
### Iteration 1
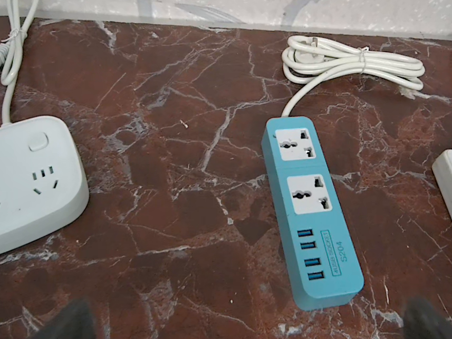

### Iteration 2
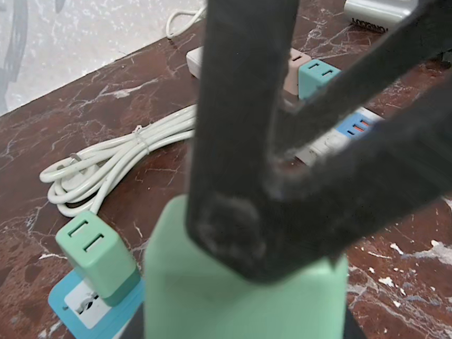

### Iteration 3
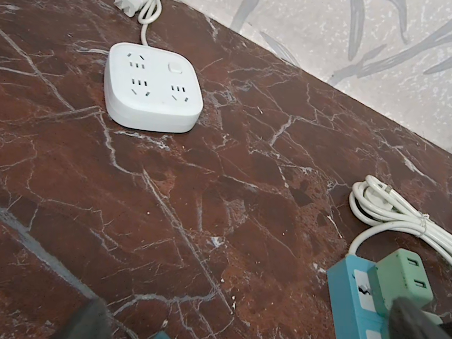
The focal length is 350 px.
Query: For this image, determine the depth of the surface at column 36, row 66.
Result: Approximately 14.1 in
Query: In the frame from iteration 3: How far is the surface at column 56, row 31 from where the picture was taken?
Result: Approximately 15.6 in
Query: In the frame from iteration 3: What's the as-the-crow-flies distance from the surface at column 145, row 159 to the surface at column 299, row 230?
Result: Approximately 6.9 in
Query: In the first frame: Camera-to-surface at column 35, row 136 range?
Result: Approximately 12.8 in
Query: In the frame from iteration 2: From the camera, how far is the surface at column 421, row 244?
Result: Approximately 10.8 in
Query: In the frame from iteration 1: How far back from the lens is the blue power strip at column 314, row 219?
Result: Approximately 11.9 in
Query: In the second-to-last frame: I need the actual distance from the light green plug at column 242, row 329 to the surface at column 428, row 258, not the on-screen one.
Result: Approximately 9.7 in
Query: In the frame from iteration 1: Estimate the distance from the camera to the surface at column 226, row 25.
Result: Approximately 19.2 in
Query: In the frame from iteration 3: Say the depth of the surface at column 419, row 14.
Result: Approximately 21.3 in
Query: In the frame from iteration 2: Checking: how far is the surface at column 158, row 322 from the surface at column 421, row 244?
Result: Approximately 10.2 in
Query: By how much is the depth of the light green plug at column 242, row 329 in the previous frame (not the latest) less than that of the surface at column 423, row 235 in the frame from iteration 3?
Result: 14.6 in
